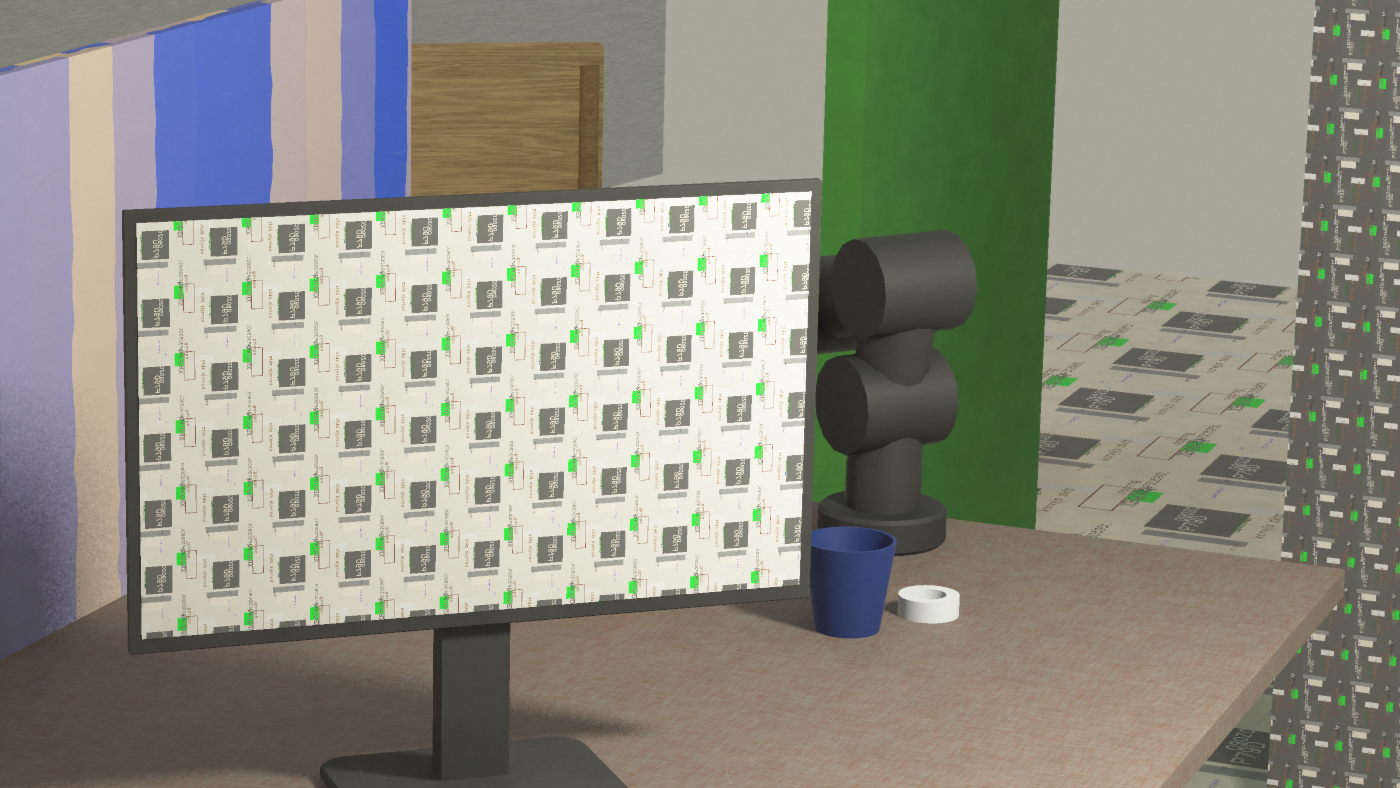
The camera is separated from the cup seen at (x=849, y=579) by 11.2 feet.
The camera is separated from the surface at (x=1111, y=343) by 24.4 feet.
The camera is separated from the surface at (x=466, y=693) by 9.9 feet.
